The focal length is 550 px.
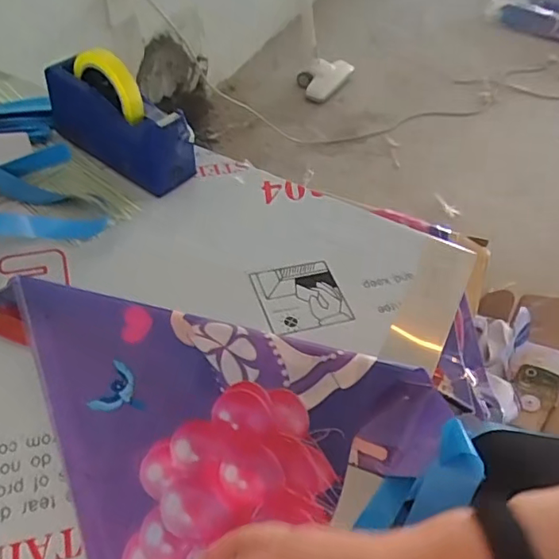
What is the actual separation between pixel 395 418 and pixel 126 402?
0.802 ft

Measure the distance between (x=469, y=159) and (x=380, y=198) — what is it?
290mm

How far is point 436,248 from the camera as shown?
664 millimetres

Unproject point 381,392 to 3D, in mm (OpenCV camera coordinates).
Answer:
(96, 106, 519)

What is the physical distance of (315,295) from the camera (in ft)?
2.005

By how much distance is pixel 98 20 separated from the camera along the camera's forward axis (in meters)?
1.056

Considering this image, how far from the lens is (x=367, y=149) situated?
1494mm

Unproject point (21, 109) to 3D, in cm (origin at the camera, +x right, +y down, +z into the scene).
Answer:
(-35.1, -23.0, 75.3)

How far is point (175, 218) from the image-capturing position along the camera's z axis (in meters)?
0.678

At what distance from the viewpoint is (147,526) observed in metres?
0.434

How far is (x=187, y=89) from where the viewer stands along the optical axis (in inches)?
57.85

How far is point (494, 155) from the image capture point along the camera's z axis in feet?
4.967

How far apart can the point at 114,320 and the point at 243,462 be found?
18.6 cm

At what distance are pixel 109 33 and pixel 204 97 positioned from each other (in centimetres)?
42.1

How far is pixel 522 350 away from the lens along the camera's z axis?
1.090 metres

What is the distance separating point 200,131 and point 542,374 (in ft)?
3.257

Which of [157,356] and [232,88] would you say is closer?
[157,356]

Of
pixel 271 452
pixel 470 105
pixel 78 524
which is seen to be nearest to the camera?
pixel 78 524

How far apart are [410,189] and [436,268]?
813mm

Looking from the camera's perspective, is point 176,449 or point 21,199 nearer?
point 176,449

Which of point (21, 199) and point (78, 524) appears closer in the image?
point (78, 524)

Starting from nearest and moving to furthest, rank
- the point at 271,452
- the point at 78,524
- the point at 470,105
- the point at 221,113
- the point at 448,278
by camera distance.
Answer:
the point at 78,524 < the point at 271,452 < the point at 448,278 < the point at 221,113 < the point at 470,105

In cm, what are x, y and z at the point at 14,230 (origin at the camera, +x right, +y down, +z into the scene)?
(-29.2, -5.4, 61.1)
